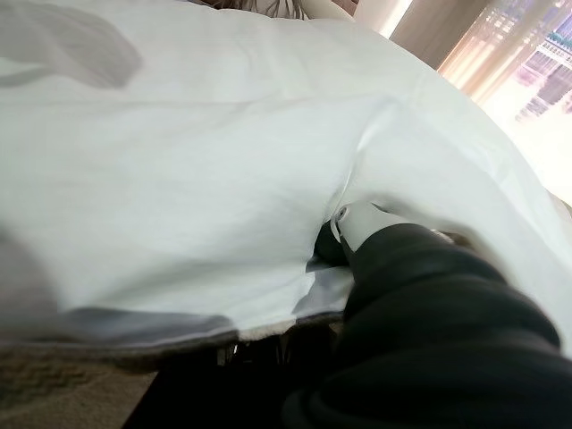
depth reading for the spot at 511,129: 8 ft
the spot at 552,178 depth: 8 ft
